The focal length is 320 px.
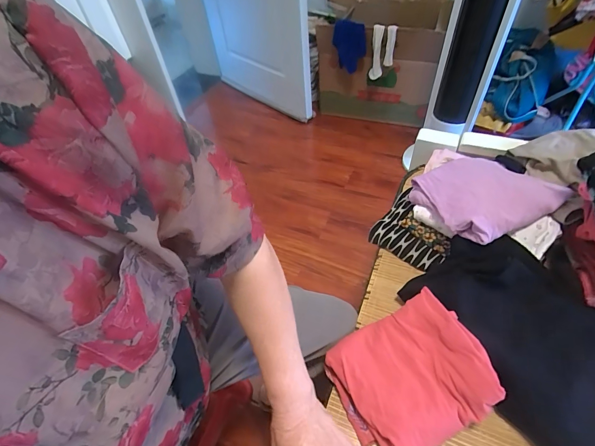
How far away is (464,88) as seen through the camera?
1.144 meters

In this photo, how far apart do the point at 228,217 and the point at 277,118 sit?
1.602 metres

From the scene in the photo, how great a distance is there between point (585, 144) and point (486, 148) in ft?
0.577

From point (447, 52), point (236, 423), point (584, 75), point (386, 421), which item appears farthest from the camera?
point (584, 75)

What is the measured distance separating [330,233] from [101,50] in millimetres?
1075

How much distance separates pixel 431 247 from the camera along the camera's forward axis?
629 mm

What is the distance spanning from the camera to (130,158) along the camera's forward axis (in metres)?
0.200

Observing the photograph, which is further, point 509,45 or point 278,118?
point 278,118

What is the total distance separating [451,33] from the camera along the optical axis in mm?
1050

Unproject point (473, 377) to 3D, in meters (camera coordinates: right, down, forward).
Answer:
(0.242, 0.212, 0.447)

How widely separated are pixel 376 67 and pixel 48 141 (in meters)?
1.423

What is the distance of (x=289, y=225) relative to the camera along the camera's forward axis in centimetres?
129.5

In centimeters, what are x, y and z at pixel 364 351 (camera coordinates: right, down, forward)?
(10.6, 20.3, 51.1)

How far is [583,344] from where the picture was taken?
48.9 cm

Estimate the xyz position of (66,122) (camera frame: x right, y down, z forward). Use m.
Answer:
(-0.123, -0.053, 0.173)

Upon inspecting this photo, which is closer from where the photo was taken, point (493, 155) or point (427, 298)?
point (427, 298)

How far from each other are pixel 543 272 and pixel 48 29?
69.0cm

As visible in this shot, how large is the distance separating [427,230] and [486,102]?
1004mm

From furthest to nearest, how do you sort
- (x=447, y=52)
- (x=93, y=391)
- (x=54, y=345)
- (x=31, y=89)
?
(x=447, y=52) → (x=93, y=391) → (x=54, y=345) → (x=31, y=89)

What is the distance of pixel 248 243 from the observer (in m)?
0.351

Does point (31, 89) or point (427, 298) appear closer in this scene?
point (31, 89)

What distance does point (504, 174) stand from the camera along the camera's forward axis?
0.623m

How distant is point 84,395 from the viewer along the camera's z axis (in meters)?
0.223
